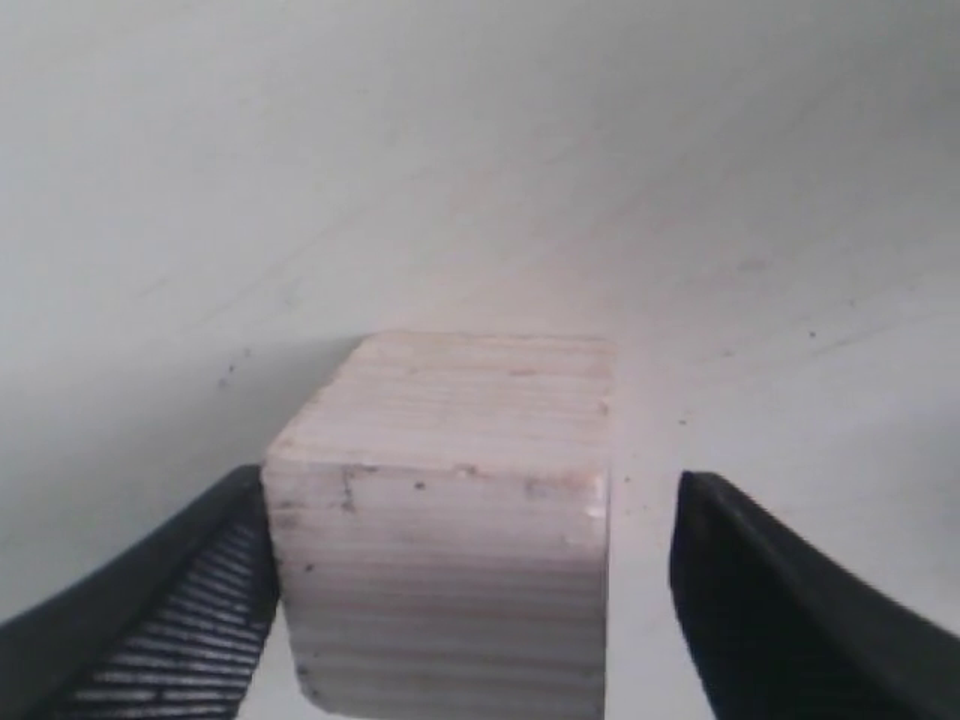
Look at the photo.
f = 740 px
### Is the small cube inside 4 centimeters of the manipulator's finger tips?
yes

